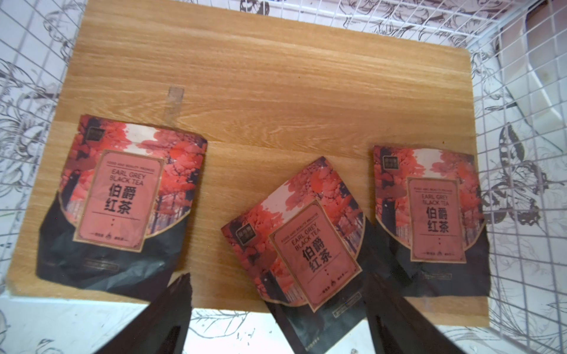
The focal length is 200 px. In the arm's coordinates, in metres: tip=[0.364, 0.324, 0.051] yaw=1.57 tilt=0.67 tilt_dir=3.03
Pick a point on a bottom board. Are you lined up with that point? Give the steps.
Bottom board: pixel (276, 77)
Spot straight below the gripper: (276, 275)
Gap right in the image ≈ 0.000 m
Gap up in the image ≈ 0.125 m
Image right, in the arm's axes = (cos(yaw), sin(yaw)) = (cos(1.57), sin(1.57)) = (0.001, 1.000)
Image up, in the arm's axes = (-sin(yaw), cos(yaw)) = (-1.000, 0.001)
Move = gap right × image right + gap up × image up = 0.000 × (0.001, 1.000) + 0.125 × (-1.000, 0.001) = (-0.125, 0.000) m
Goal = tip + move = (0.364, 0.324) + (-0.125, 0.000) = (0.239, 0.324) m
Length of the move = √((-0.125)² + 0.000²) = 0.125 m
Lined up (within 0.02 m)? 0.125 ≥ 0.02, so no
